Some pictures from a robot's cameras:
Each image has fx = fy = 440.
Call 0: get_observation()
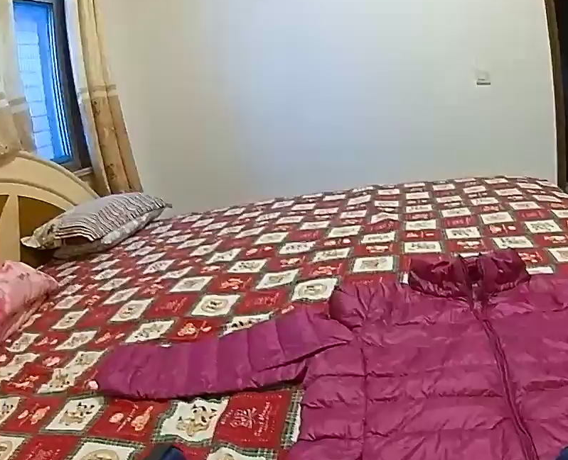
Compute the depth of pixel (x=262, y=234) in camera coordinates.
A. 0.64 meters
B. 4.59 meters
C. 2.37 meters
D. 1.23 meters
D
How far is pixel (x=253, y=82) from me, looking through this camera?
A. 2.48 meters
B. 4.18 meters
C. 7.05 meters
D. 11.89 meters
A
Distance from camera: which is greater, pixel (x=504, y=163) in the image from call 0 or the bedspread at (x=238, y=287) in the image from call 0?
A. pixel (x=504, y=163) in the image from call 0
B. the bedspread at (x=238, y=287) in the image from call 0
A
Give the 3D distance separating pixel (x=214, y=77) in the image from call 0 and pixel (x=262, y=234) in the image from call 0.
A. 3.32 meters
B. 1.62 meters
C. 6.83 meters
B
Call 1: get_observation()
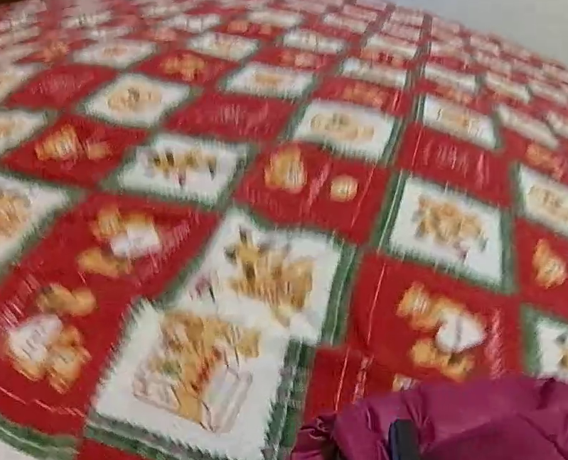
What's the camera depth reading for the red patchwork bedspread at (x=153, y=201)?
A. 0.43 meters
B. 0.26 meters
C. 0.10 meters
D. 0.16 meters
B
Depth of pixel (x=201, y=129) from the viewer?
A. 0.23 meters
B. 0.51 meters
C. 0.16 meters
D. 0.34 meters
D
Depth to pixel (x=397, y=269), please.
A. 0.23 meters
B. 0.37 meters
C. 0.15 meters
A
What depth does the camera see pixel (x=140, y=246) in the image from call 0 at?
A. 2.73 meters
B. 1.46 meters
B
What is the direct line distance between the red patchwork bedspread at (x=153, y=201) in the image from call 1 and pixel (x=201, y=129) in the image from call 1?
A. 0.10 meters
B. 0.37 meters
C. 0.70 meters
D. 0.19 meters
A
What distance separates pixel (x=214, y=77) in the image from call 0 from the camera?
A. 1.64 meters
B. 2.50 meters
B
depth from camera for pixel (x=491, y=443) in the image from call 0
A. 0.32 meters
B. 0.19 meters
A
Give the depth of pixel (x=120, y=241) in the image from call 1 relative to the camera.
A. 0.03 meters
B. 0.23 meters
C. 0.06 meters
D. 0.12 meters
B
